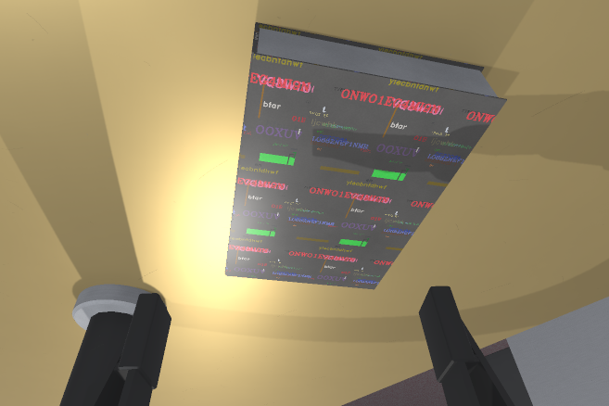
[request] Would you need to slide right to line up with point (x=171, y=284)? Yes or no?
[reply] No
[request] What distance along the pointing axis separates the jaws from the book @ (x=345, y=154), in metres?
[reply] ~0.103 m
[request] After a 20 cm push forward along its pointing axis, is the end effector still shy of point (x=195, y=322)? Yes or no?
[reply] No
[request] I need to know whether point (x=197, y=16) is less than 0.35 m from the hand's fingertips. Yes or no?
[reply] Yes
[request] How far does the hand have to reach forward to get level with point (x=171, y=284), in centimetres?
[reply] ~14.2 cm
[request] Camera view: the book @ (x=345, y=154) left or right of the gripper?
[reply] Right
